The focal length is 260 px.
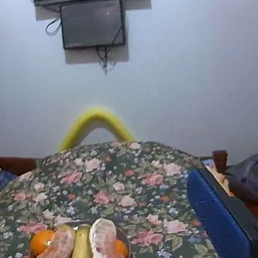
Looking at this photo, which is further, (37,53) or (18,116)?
(18,116)

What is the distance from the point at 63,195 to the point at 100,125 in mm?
1045

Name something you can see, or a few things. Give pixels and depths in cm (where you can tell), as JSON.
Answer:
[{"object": "banana", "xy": [80, 256], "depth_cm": 39.4}, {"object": "grey backpack", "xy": [253, 173], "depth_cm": 142.7}, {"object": "dark round plate", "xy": [123, 239]}]

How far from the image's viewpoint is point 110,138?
5.725ft

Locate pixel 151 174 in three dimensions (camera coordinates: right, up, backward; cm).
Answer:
(7.2, -14.3, -79.4)

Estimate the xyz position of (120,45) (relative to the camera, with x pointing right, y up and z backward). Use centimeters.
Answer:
(-4.3, 52.2, -156.3)

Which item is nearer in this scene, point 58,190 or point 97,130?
point 58,190

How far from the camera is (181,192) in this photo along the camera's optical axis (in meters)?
0.700

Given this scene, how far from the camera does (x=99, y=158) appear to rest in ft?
2.763

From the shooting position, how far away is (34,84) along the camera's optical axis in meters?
1.650

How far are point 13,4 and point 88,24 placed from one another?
581mm

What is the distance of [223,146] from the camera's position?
1769 mm

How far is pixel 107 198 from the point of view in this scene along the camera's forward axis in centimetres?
69.9

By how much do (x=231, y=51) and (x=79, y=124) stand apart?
1.131 meters

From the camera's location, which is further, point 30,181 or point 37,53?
point 37,53

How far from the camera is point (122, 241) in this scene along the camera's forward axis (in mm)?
482

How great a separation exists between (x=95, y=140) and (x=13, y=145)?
636mm

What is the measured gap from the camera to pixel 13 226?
0.521 m
